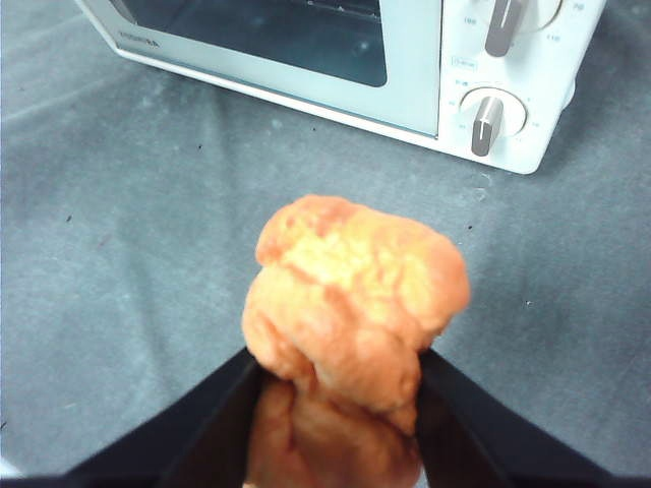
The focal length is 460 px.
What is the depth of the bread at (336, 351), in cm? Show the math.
True size ≈ 4.1 cm
Endpoints: (243, 332), (420, 369)
Size in the image = √((420 - 243)² + (369 - 332)²) = 181 px
Depth = focal length · true size / size in the image = 460 · 4.1 / 181 = 10.4 cm
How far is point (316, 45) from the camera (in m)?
0.369
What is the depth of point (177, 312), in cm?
33.2
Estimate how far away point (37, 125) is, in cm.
43.6
